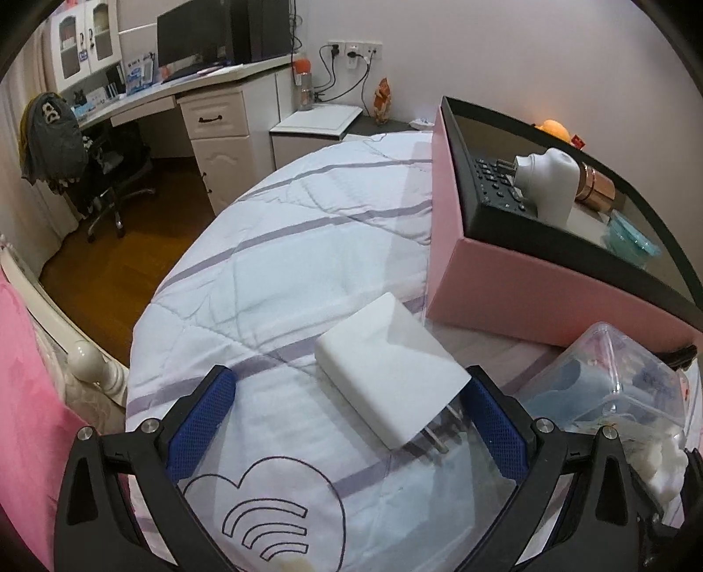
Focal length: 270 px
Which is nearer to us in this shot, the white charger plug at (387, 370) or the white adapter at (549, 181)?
white charger plug
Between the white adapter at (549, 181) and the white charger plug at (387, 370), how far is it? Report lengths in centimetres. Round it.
18
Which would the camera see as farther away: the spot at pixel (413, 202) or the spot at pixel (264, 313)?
spot at pixel (413, 202)
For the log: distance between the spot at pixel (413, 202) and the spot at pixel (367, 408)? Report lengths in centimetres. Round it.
14
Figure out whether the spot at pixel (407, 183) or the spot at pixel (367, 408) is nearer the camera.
spot at pixel (367, 408)
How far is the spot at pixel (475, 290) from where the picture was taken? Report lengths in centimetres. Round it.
10
